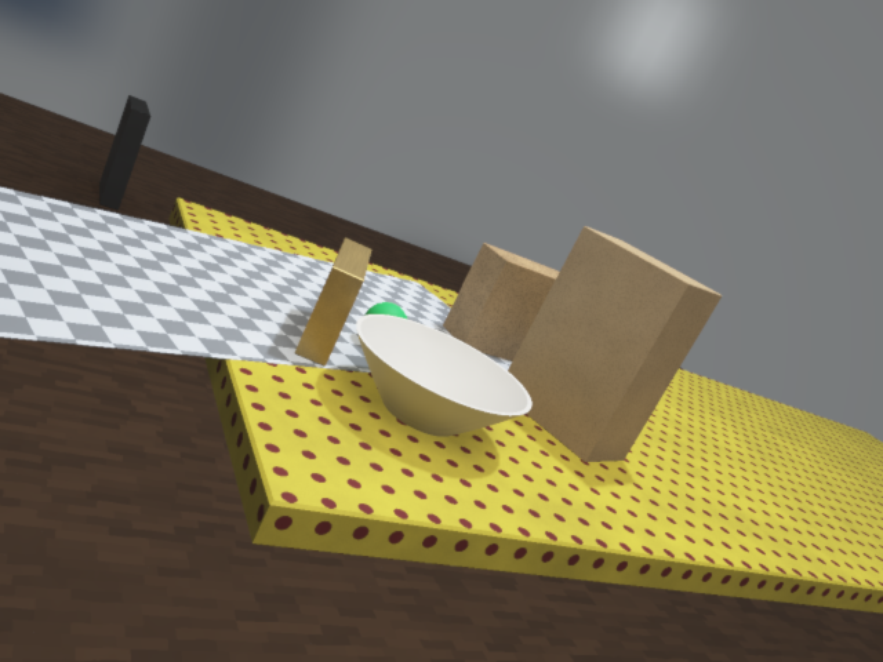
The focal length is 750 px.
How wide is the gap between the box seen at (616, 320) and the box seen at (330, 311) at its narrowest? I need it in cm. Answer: 16.8 cm
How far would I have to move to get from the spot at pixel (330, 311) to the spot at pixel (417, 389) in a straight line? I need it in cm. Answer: 11.1 cm
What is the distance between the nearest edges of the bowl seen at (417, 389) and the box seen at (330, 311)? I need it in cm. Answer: 0.9 cm
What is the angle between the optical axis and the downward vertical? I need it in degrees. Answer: 75°
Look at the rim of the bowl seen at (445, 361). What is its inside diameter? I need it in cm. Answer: 14.3 cm
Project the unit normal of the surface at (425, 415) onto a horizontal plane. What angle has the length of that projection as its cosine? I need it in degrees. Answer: 43°
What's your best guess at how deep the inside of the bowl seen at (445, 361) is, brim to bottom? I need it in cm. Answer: 4.3 cm
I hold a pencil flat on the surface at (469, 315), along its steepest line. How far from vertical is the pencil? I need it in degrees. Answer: 0°
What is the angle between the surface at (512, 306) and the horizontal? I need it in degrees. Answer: 90°
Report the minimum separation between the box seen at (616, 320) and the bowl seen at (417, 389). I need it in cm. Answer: 7.8 cm
